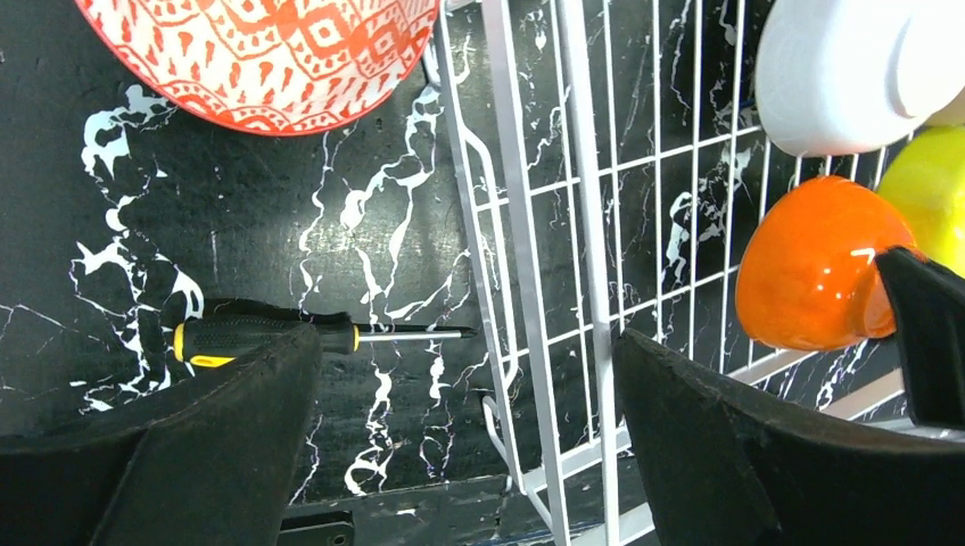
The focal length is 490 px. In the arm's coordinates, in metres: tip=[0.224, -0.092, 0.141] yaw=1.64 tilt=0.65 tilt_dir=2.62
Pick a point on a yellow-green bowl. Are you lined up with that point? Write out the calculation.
Yellow-green bowl: at (923, 181)
Where the gripper would land if it went straight down: (376, 234)
Gap right in the image ≈ 0.332 m
Gap up in the image ≈ 0.020 m
Image right, in the arm's axes = (cos(yaw), sin(yaw)) = (cos(1.64), sin(1.64)) = (-0.069, 0.998)
Image up, in the arm's axes = (-sin(yaw), cos(yaw)) = (-0.998, -0.069)
Move = gap right · image right + gap up · image up = 0.332 · (-0.069, 0.998) + 0.020 · (-0.998, -0.069) = (-0.043, 0.330) m
New position = tip + move = (0.224, -0.092) + (-0.043, 0.330) = (0.181, 0.238) m
Length of the move = √((-0.043)² + 0.330²) = 0.333 m
Lined up (within 0.02 m)? 0.333 ≥ 0.02, so no
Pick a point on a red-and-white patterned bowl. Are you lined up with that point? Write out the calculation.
Red-and-white patterned bowl: at (279, 67)
Where the gripper would land if it went straight down: (376, 234)
Gap right in the image ≈ -0.040 m
Gap up in the image ≈ 0.080 m
Image right, in the arm's axes = (cos(yaw), sin(yaw)) = (cos(1.64), sin(1.64)) = (-0.069, 0.998)
Image up, in the arm's axes = (-sin(yaw), cos(yaw)) = (-0.998, -0.069)
Move = gap right · image right + gap up · image up = -0.040 · (-0.069, 0.998) + 0.080 · (-0.998, -0.069) = (-0.077, -0.045) m
New position = tip + move = (0.224, -0.092) + (-0.077, -0.045) = (0.147, -0.137) m
Length of the move = √((-0.077)² + (-0.045)²) = 0.089 m
Lined up (within 0.02 m)? 0.089 ≥ 0.02, so no
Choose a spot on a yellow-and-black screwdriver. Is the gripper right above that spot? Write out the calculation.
Yellow-and-black screwdriver: at (215, 338)
Where the gripper would land if it went straight down: (376, 234)
Gap right in the image ≈ -0.081 m
Gap up in the image ≈ -0.036 m
Image right, in the arm's axes = (cos(yaw), sin(yaw)) = (cos(1.64), sin(1.64)) = (-0.069, 0.998)
Image up, in the arm's axes = (-sin(yaw), cos(yaw)) = (-0.998, -0.069)
Move = gap right · image right + gap up · image up = -0.081 · (-0.069, 0.998) + (-0.036) · (-0.998, -0.069) = (0.042, -0.078) m
New position = tip + move = (0.224, -0.092) + (0.042, -0.078) = (0.266, -0.170) m
Length of the move = √(0.042² + (-0.078)²) = 0.089 m
Lined up (within 0.02 m)? 0.089 ≥ 0.02, so no
